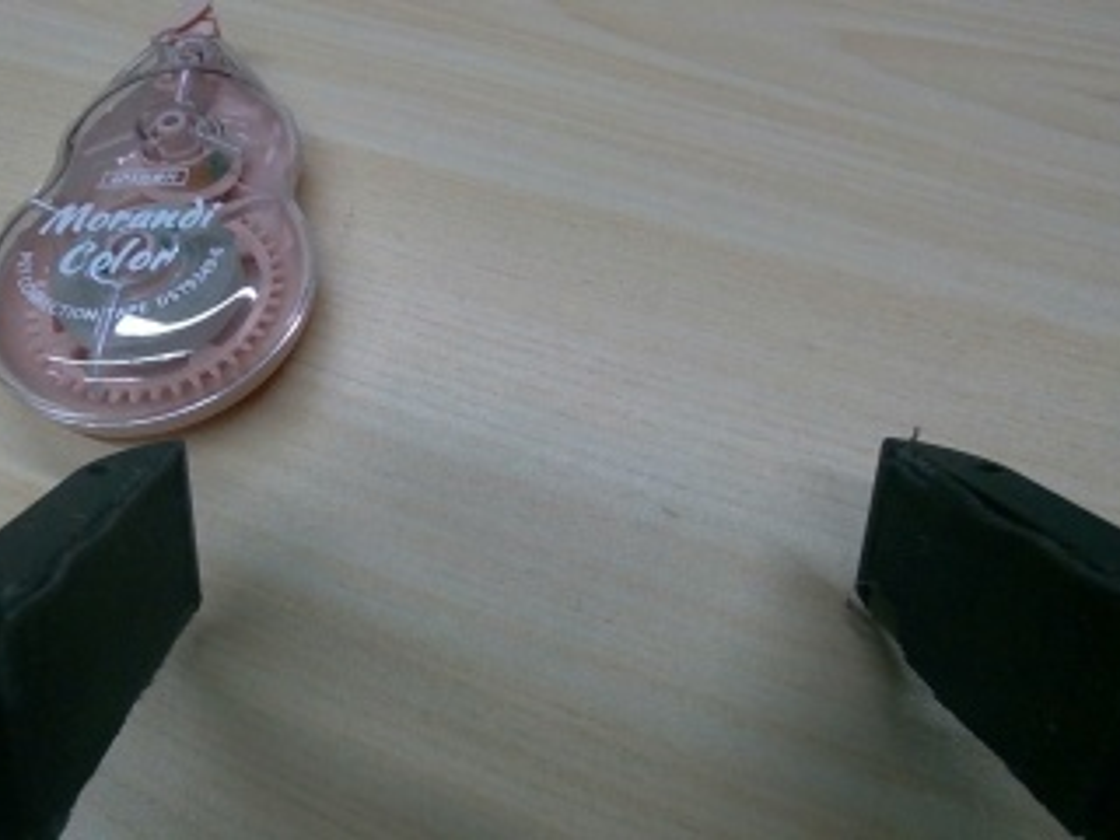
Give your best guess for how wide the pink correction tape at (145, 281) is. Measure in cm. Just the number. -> 6.7
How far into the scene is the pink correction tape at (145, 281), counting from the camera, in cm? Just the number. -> 11.4
